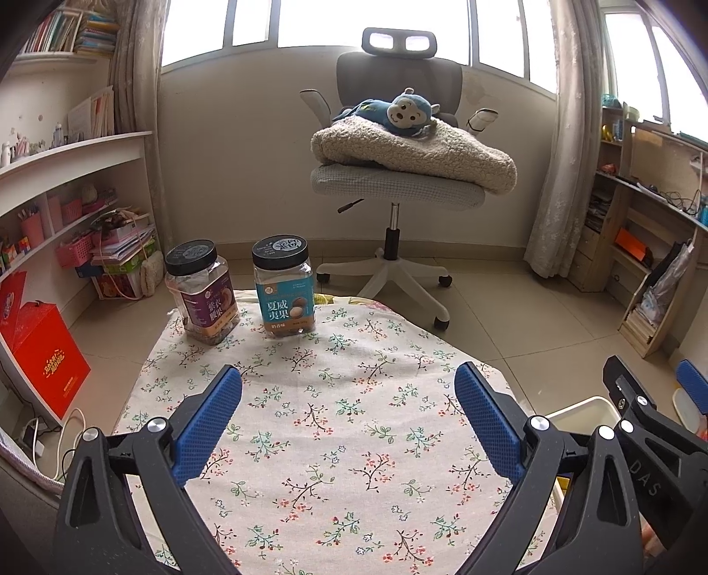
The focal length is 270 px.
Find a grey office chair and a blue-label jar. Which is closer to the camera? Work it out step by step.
Grey office chair: at (394, 186), depth ≈ 62.0 cm
Blue-label jar: at (285, 287), depth ≈ 42.1 cm
Compare the depths: 42.1 < 62.0
Closer to the camera: blue-label jar
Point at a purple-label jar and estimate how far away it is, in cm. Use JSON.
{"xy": [201, 291], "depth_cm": 38.7}
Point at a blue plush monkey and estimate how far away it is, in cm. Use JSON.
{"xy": [407, 112], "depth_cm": 57.6}
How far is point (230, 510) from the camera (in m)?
0.212
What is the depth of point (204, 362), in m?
0.405
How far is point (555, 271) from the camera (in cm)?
119.1
